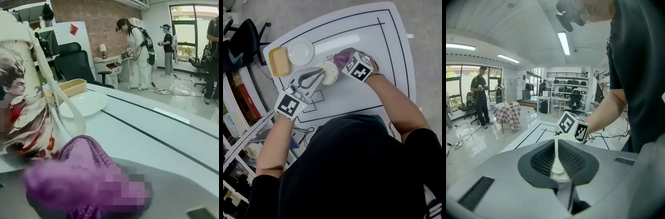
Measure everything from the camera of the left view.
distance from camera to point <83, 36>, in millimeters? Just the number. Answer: 1434
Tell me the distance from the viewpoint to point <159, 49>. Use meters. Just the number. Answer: 3.543
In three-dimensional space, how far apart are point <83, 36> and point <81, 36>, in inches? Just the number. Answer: 1.6
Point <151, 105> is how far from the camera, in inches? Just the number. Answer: 10.5
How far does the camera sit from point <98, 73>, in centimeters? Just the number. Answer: 148.7
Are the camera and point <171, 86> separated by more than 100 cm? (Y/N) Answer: Y.
